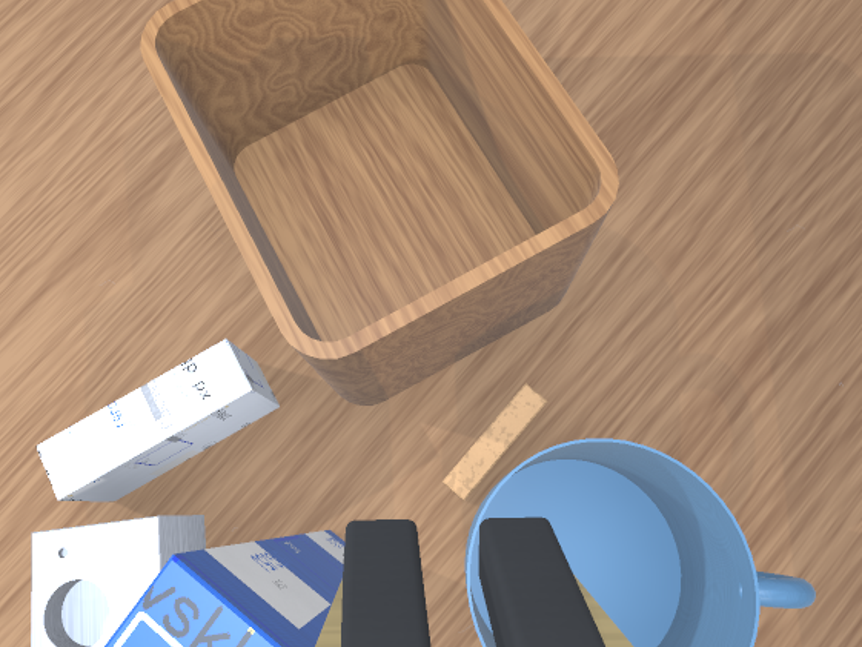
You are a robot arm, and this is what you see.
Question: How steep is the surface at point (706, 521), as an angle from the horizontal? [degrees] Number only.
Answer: 90

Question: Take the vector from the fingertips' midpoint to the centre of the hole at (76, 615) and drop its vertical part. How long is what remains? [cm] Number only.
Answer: 15.5

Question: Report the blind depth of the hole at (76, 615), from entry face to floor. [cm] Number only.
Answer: 1.5

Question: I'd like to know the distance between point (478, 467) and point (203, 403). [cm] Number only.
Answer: 12.8

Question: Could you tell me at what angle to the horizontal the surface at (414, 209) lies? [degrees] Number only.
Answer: 0

